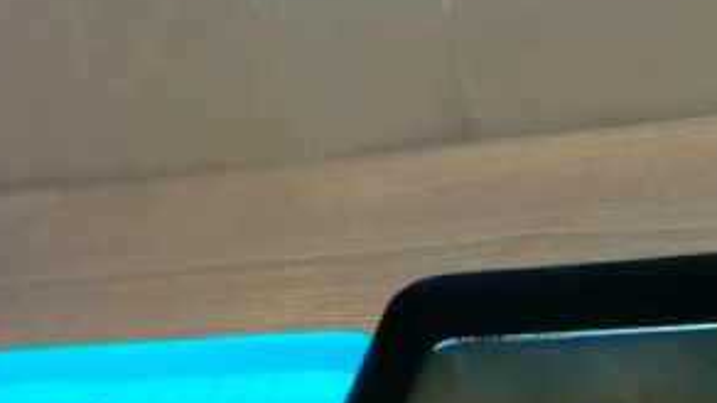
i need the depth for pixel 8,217 Approximately 76.8 cm
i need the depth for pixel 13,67 Approximately 75.4 cm
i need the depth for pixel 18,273 Approximately 65.2 cm
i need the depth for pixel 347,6 Approximately 63.1 cm
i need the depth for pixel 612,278 Approximately 37.2 cm
